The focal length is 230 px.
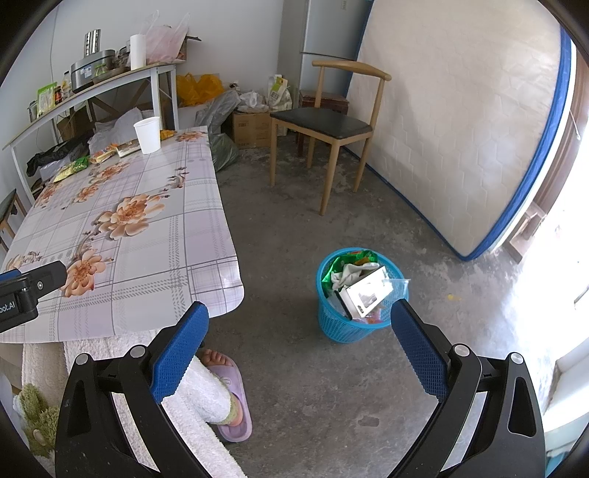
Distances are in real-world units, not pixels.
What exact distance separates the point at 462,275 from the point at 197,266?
3.695 ft

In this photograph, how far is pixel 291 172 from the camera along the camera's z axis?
52.81 inches

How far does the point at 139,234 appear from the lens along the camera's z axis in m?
0.252

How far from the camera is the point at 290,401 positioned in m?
0.517

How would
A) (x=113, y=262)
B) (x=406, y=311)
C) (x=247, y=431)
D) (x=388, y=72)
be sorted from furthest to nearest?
(x=388, y=72)
(x=247, y=431)
(x=113, y=262)
(x=406, y=311)

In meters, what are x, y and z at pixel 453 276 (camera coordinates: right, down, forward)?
(0.716, 0.164, 0.885)

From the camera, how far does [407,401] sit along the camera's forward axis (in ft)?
1.689

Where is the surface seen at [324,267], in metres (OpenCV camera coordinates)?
(0.063, 0.066, 0.589)

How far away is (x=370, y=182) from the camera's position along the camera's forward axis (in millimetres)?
1368

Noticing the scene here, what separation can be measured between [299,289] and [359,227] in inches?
17.84

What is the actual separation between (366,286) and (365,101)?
56.17 inches

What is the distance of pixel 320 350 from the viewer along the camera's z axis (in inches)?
24.94

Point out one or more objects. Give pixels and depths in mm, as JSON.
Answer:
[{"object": "green wrapper", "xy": [348, 259], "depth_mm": 635}, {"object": "white box", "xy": [366, 292], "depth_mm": 536}, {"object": "blue basket", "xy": [340, 327], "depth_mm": 537}, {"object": "concrete floor", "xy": [295, 236], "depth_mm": 965}]

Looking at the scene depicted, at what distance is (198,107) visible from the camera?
1383mm

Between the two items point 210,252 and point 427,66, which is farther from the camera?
point 427,66

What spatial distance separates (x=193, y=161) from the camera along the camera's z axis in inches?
16.09

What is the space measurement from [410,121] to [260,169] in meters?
0.954

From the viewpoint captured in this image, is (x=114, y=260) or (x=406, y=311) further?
(x=114, y=260)
